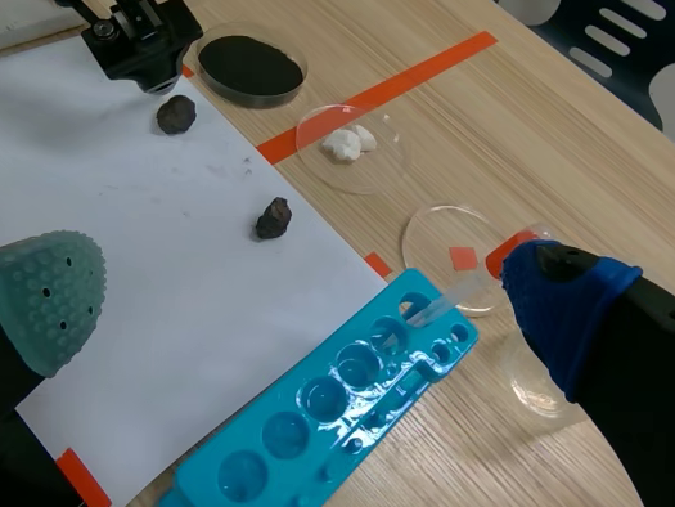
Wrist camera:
The actual distance between the point at (261,187) and the point at (634,73) is close to 102.5 centimeters.
In this image, the depth of the point at (261,187) is roughly 35.5 centimeters.
From the lens, the point at (634,73) is about 103.7 centimeters away.
In this image, the depth of the point at (490,308) is roughly 35.1 centimeters.
From where the picture was taken, the point at (284,117) is about 39.6 centimeters away.
Between the point at (323,115) and the point at (206,350), the object deeper in the scene is the point at (323,115).
